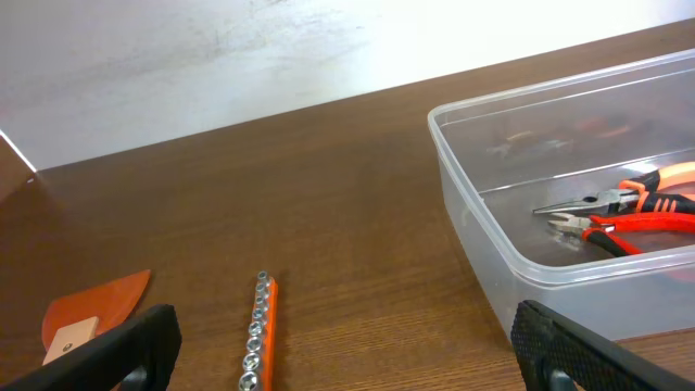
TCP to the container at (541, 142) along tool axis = 23.9 cm
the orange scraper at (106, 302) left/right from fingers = 23.1 cm to the left
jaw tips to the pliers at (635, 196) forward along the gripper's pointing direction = 18.9 cm
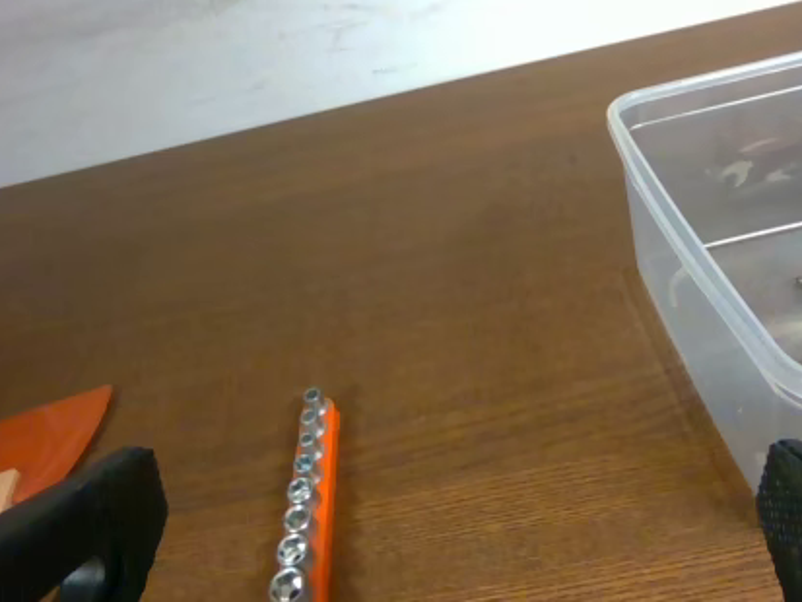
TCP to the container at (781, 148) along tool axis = 23.7 cm
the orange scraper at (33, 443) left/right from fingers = 23.1 cm to the left
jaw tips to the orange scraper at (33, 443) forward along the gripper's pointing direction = 18.5 cm
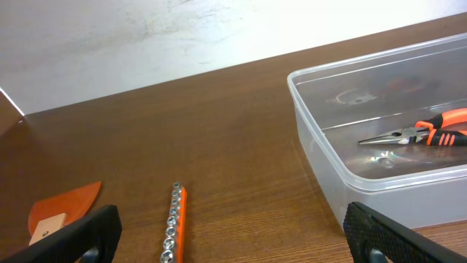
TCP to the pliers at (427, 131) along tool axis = 19.3 cm
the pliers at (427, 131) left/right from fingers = 24.0 cm to the right
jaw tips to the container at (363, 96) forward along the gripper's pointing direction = 23.7 cm
